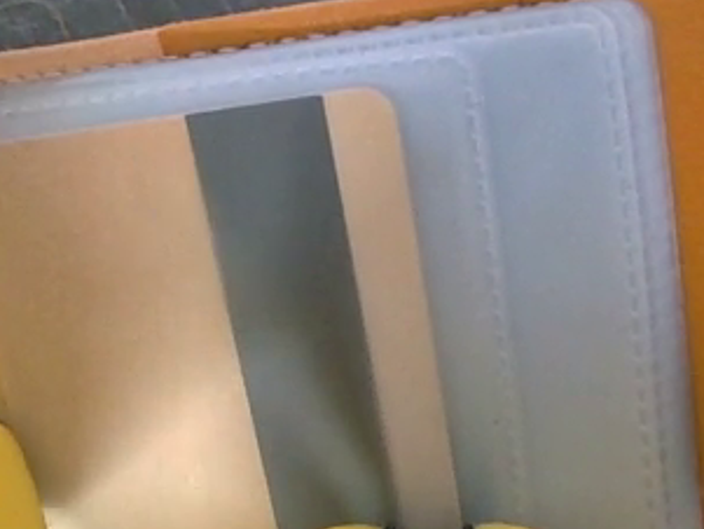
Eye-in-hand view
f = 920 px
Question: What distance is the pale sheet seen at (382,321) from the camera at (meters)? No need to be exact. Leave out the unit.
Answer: 0.08

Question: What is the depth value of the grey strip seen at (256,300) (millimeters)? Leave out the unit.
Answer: 87

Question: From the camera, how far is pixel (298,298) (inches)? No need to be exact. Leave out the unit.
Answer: 3

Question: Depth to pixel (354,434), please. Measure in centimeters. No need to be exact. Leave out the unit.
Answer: 9

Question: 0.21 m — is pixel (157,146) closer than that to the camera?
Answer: yes

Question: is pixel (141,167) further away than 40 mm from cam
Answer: yes

